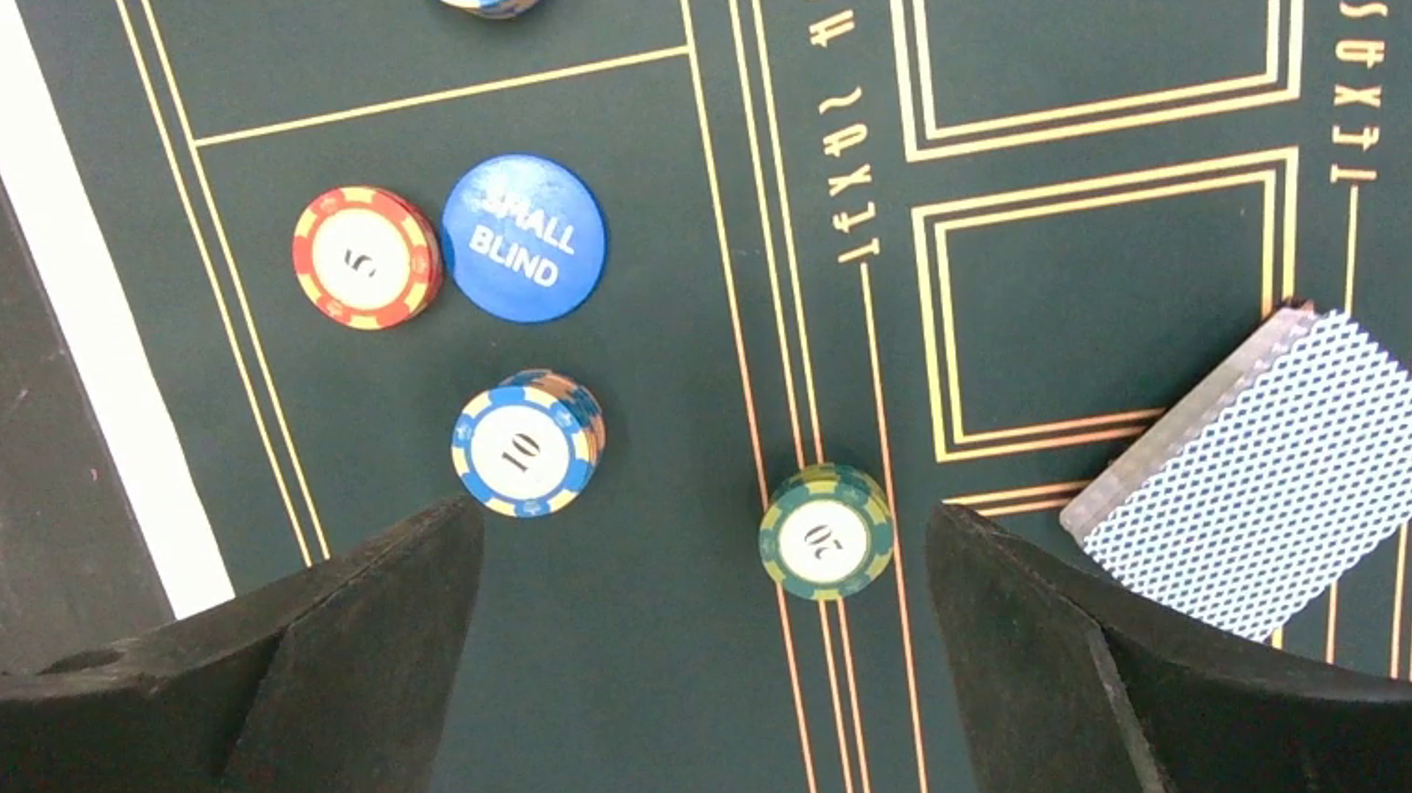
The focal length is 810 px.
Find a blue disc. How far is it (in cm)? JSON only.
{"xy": [522, 216], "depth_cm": 23.4}
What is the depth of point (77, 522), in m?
0.28
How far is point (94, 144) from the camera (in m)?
0.24
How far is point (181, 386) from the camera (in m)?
0.26
